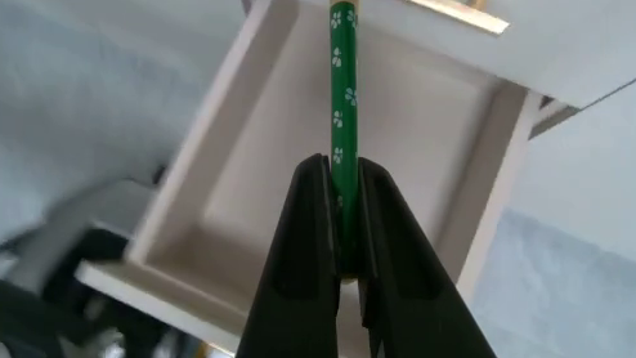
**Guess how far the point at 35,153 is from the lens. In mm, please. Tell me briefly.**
Around 1011 mm.

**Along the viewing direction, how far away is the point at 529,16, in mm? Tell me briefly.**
Estimated at 334 mm.

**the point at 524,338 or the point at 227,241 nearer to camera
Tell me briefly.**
That would be the point at 227,241.

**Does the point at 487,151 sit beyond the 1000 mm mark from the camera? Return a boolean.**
false

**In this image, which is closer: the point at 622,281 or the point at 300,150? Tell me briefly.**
That's the point at 300,150.

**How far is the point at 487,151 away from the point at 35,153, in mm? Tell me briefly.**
About 1021 mm, straight-line.

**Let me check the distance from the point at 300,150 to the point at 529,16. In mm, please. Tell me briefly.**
Roughly 349 mm.

